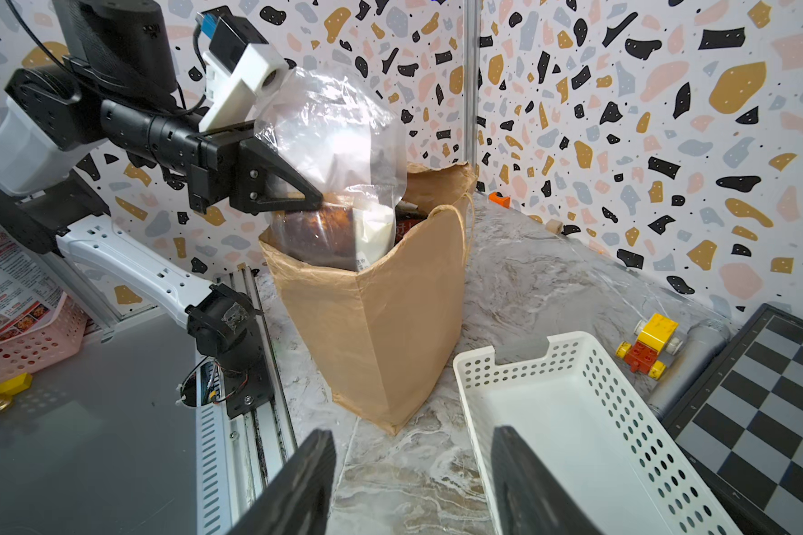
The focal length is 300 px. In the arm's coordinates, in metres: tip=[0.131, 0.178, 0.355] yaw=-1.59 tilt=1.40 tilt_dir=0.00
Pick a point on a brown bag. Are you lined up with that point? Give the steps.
Brown bag: pixel (379, 319)
Spot straight below the gripper: below the picture
Error right in the picture ~ -0.051 m
Error up in the picture ~ 0.185 m
Picture right, in the arm's axes = (cos(yaw), sin(yaw)) = (cos(-1.59), sin(-1.59)) = (-0.019, -1.000)
Picture up, in the arm's axes = (-sin(yaw), cos(yaw)) = (1.000, -0.019)
Move = error right * picture right + error up * picture up = -0.051 * (-0.019, -1.000) + 0.185 * (1.000, -0.019) = (0.186, 0.047) m
New position = tip + move = (0.131, 0.178) + (0.186, 0.047) = (0.317, 0.225) m
Length of the move = sqrt(0.186**2 + 0.047**2) = 0.192 m
Lined up (within 0.02 m)? 0.192 >= 0.02, so no
